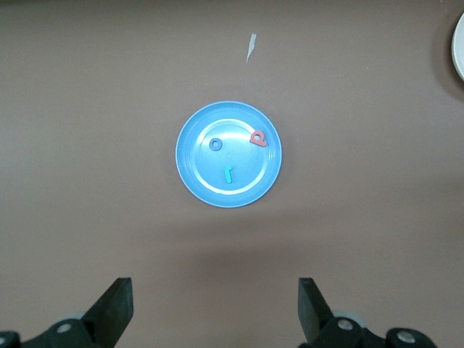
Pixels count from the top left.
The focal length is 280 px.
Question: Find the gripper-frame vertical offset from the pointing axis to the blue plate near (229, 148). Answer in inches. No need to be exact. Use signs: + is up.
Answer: 3

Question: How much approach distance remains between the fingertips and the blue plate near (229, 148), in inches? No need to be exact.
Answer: 15

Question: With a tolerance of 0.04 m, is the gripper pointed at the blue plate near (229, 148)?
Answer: No.

